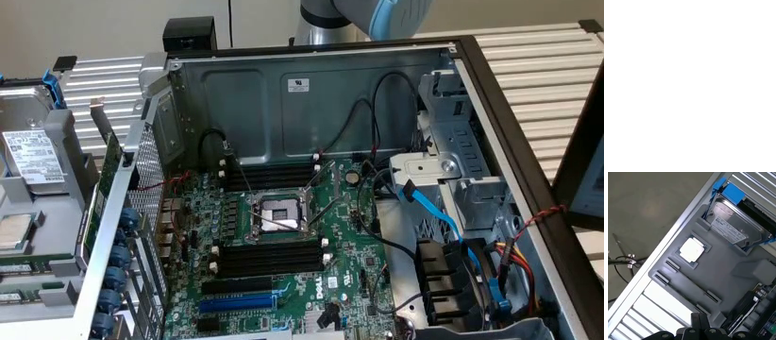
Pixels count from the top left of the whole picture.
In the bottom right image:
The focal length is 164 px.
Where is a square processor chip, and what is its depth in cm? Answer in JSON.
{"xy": [691, 250], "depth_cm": 35.1}
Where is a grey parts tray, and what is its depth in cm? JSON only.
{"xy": [727, 259], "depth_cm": 36.4}
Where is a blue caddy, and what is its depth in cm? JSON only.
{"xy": [734, 194], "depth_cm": 21.6}
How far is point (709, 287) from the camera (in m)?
0.359
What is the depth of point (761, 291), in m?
0.288
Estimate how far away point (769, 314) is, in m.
0.348
